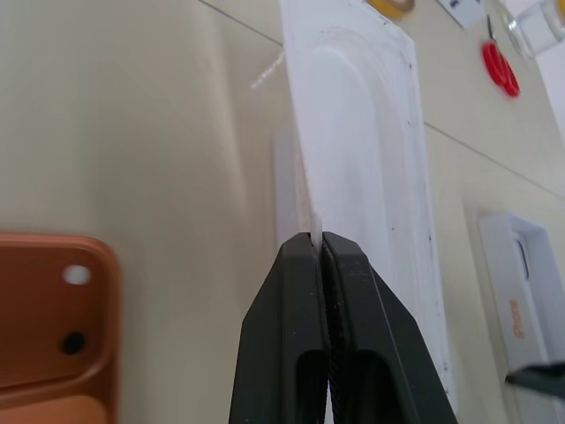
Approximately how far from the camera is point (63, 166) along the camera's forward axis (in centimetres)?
12.8

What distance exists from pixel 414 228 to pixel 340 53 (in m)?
0.09

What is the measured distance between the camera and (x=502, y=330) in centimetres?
29.4

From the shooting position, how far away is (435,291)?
190 mm

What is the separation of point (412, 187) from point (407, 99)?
0.172 ft

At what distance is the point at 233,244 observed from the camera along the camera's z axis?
161mm

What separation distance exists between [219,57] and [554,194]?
21.72 inches

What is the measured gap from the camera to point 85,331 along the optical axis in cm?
11.1

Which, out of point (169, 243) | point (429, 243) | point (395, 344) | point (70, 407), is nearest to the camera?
point (395, 344)

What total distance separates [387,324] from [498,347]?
28.6cm

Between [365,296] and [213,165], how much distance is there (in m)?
0.12

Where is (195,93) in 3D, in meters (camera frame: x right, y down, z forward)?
(-0.044, -0.061, 0.174)

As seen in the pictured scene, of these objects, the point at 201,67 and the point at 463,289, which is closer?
the point at 201,67

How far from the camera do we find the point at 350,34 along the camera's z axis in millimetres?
164

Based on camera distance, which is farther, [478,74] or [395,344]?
[478,74]

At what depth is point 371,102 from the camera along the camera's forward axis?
169 millimetres

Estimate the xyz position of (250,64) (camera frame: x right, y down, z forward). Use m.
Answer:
(-0.019, -0.088, 0.204)

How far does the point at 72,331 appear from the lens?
0.11 m

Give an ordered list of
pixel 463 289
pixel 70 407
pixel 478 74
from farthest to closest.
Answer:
pixel 478 74, pixel 463 289, pixel 70 407

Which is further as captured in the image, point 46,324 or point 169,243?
point 169,243

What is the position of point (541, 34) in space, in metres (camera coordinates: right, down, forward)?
(0.441, -0.306, 0.583)

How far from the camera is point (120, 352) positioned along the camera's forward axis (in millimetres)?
120

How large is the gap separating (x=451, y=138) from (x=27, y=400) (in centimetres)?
37.3
